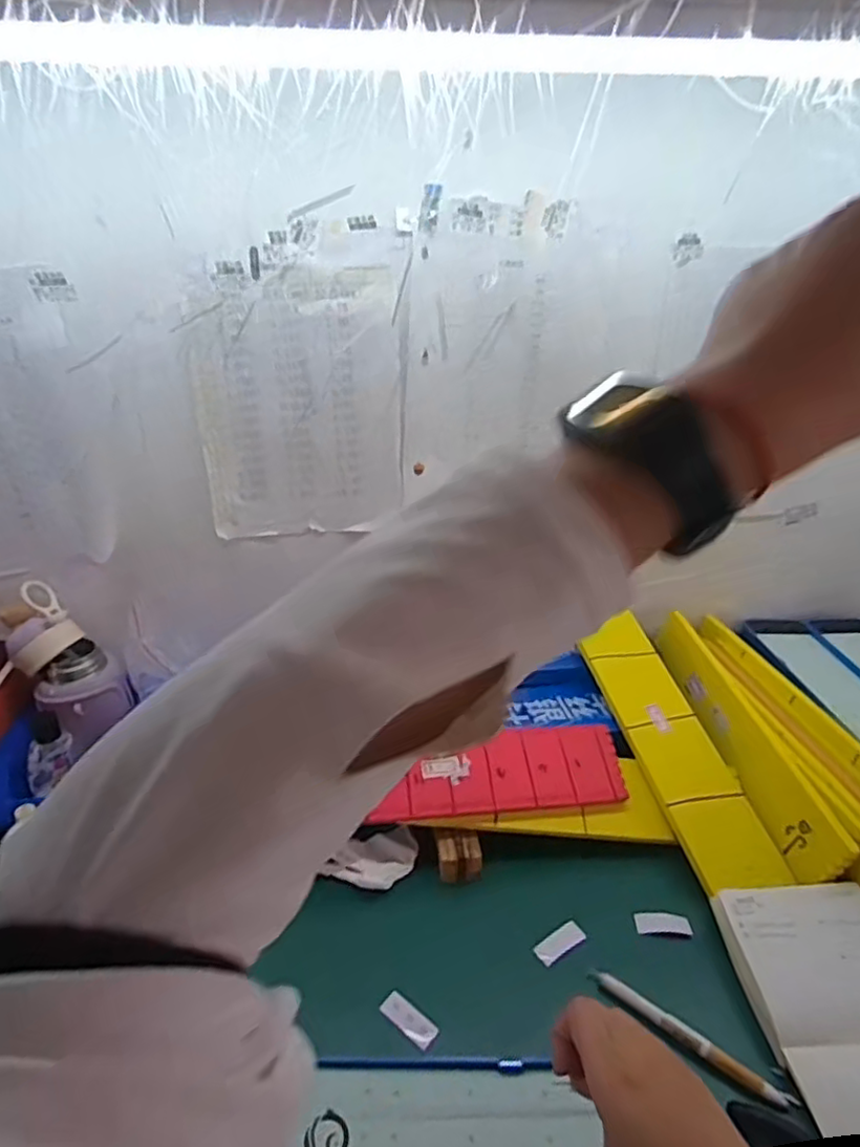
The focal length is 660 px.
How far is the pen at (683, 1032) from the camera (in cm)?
49.0
